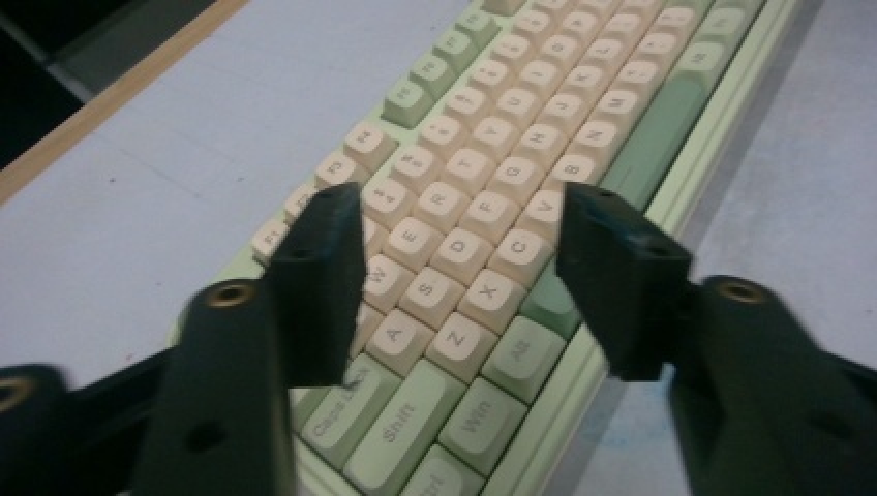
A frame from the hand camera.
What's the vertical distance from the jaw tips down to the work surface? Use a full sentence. The fingertips are 7.4 cm off the work surface.
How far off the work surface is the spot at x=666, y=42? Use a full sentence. The spot at x=666, y=42 is 3.0 cm above the work surface.
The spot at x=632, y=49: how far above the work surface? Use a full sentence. Measured up from the work surface, the spot at x=632, y=49 is at 2.6 cm.
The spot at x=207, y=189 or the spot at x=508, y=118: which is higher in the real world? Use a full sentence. Of the spot at x=207, y=189 and the spot at x=508, y=118, the spot at x=508, y=118 is higher.
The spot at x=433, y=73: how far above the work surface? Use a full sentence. Relative to the work surface, the height of the spot at x=433, y=73 is 3.7 cm.
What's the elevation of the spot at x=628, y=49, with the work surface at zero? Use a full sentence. Measured up from the work surface, the spot at x=628, y=49 is at 2.7 cm.
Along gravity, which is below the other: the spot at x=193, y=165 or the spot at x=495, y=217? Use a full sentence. The one that's lower is the spot at x=193, y=165.
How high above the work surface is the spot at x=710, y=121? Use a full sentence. The spot at x=710, y=121 is 2.1 cm above the work surface.
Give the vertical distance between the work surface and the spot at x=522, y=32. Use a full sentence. Relative to the work surface, the height of the spot at x=522, y=32 is 3.4 cm.
